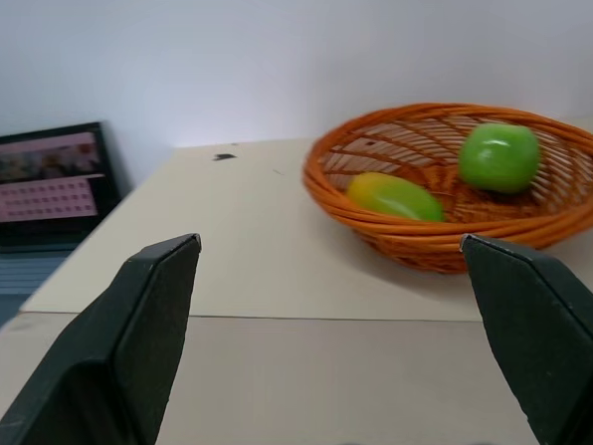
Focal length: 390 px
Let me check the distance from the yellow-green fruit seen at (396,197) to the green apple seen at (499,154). 4.6 in
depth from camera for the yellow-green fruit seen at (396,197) 13.2 in
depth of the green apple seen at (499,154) 14.3 in
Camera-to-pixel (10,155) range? 28.7 in
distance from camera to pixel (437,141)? 18.4 in
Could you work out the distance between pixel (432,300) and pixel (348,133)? 8.8 in
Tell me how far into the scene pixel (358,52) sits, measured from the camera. 21.8 in
